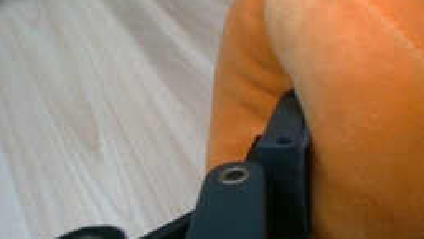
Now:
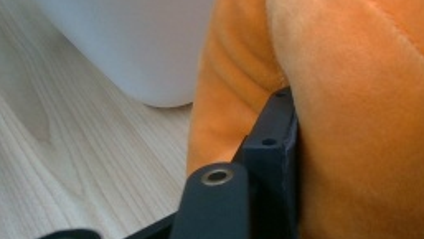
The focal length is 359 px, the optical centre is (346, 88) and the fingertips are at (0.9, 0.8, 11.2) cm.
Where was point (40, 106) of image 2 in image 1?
[89, 110]
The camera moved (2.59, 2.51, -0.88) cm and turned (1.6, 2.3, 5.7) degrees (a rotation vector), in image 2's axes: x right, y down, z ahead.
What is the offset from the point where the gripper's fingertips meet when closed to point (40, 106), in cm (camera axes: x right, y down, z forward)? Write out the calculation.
Match in image 1: (89, 110)
Lens distortion: small
Without the rotation = (89, 110) rotated by (-1.6, -2.3, -5.7) degrees = (70, 148)
Disparity in y = 148 - 106 = 42 px
Pixels from centre = 148 - 88 = 60 px
Depth = (focal length × move down - pixels from centre × move ahead) / disparity = (359 × 2.51 - 60 × (-0.88)) / 42 = (901.09 - (-52.8)) / 42 = 953.89 / 42 = 22.7 cm
Right of the camera ≈ -19.6 cm
Down from the camera ≈ 1.1 cm
Offset = (right, down, depth) - fingertips = (-19.6, 1.1, 22.7) - (0.9, 0.8, 11.2) = (-20.5, 0.3, 11.5) cm
Between the fingers? no
